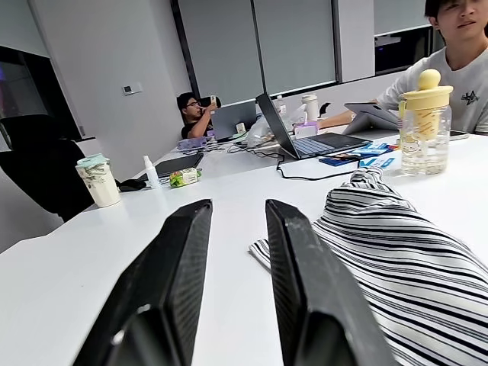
What is the distance between the camera and the yellow-capped bottle near 426,122 (cm)? Digits only.
43.7
What is the distance between the camera and the striped cloth near 396,228 (cm)? Digits only.
26.5
What is the distance between the camera and the cup near 99,179 (cm)? Digits only.
64.9
Is the yellow-capped bottle near 426,122 the larger one, or is the cup near 99,179?
yellow-capped bottle
